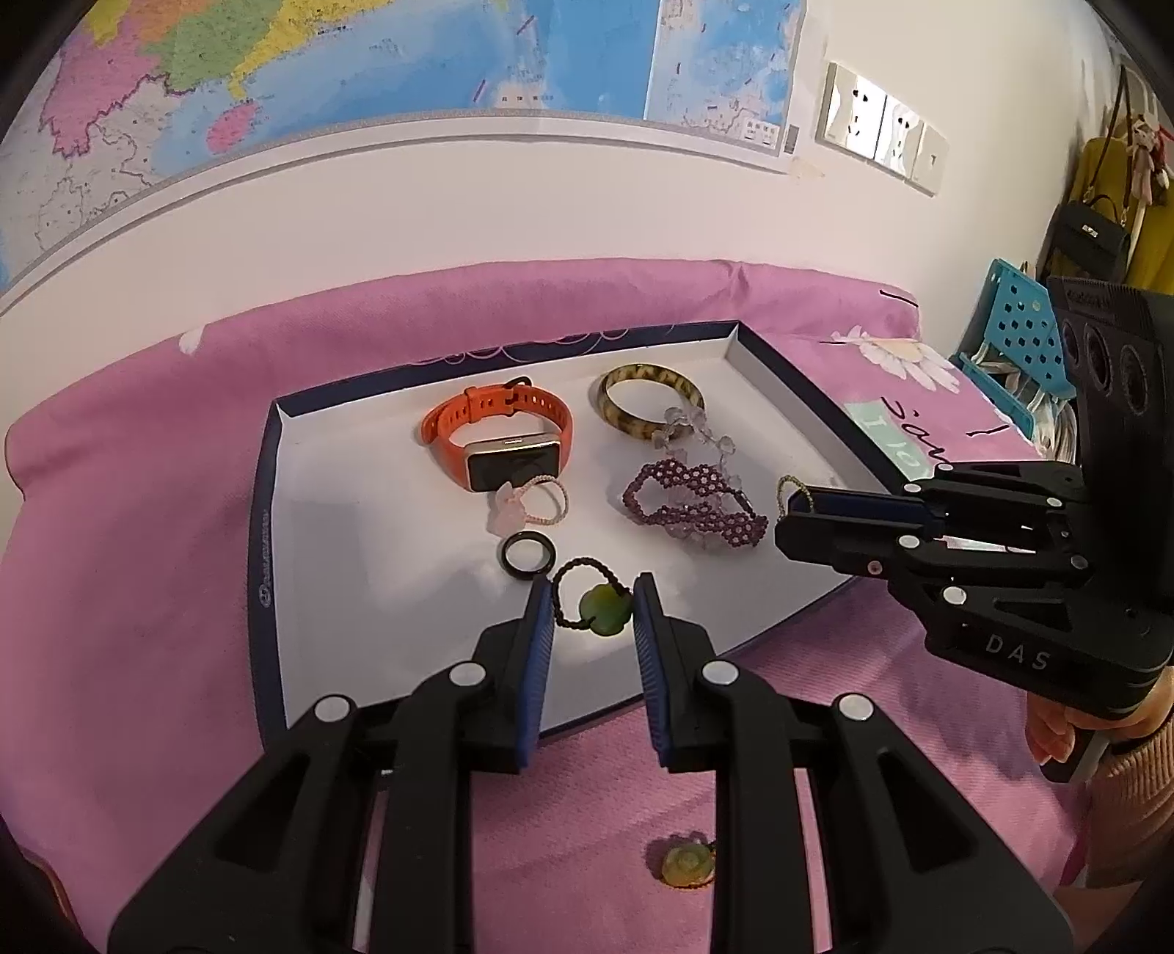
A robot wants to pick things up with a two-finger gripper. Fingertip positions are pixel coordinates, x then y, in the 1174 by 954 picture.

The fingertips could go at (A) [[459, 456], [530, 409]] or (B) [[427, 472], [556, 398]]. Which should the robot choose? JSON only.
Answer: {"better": "B", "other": "too_narrow"}

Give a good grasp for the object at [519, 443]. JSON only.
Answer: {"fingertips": [[431, 482], [575, 407]]}

